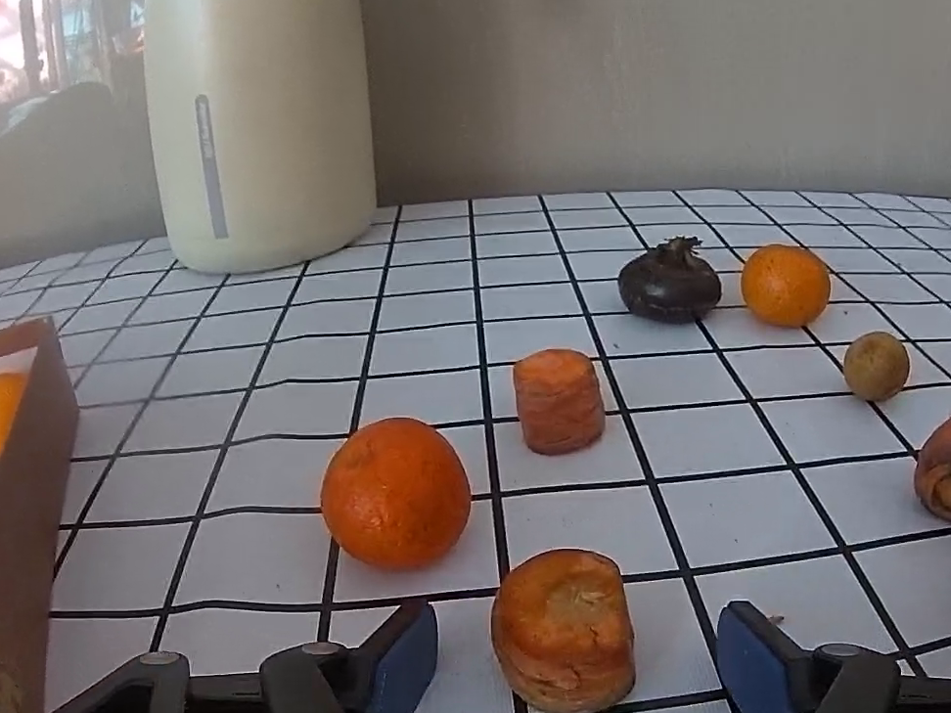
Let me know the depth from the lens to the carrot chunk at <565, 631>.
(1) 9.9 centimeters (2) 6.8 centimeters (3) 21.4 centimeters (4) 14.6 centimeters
(4) 14.6 centimeters
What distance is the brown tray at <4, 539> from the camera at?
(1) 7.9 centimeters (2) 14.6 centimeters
(2) 14.6 centimeters
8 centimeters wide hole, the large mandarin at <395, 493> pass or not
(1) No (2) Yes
(2) Yes
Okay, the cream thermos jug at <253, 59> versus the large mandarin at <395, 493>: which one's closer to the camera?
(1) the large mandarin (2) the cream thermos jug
(1) the large mandarin
